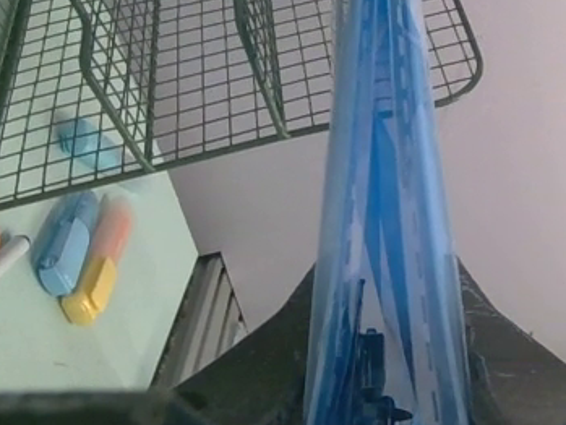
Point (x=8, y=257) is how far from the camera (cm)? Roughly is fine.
36 centimeters.

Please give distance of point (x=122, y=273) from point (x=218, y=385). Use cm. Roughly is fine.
43 centimeters.

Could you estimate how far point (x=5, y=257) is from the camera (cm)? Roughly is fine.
35 centimeters.

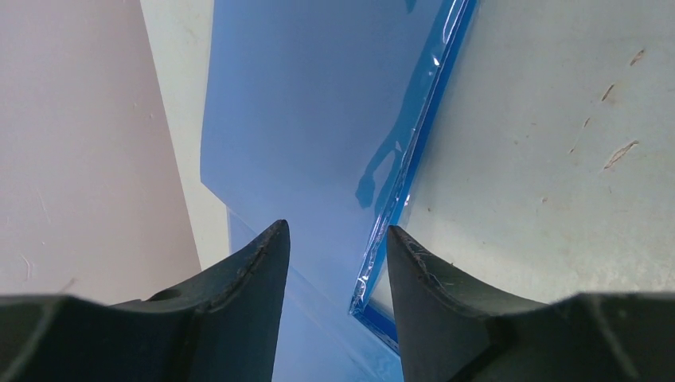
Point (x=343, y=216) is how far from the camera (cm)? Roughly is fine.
19 centimeters.

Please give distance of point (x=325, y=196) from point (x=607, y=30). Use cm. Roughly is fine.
14 centimeters.

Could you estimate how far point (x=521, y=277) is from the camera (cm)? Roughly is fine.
14 centimeters.

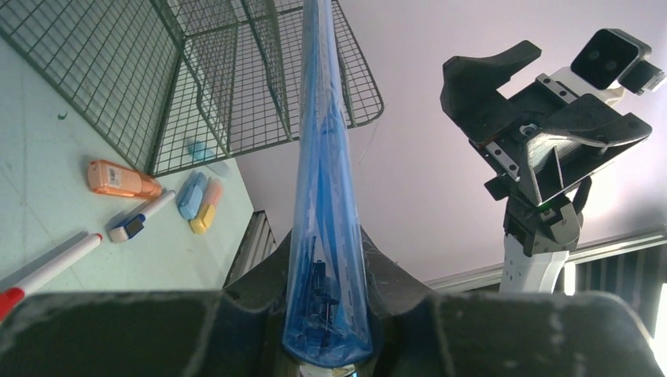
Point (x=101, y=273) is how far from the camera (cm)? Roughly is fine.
25 centimeters.

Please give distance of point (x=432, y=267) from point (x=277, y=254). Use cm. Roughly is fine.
79 centimeters.

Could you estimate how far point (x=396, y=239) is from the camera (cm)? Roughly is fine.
79 centimeters.

